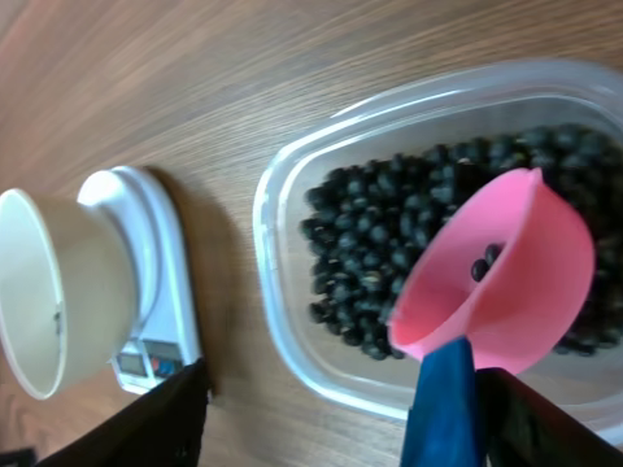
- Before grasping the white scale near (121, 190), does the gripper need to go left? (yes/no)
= Yes
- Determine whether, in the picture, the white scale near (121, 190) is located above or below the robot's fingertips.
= Above
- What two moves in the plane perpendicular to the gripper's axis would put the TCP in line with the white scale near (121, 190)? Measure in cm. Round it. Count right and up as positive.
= -19, -4
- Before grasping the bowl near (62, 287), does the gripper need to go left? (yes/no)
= Yes
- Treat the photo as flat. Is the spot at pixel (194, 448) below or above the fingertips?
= Below
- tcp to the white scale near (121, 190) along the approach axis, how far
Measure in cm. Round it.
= 26
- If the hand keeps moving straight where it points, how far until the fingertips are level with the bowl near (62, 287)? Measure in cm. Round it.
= 17
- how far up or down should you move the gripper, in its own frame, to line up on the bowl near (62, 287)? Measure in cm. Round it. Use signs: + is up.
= -8
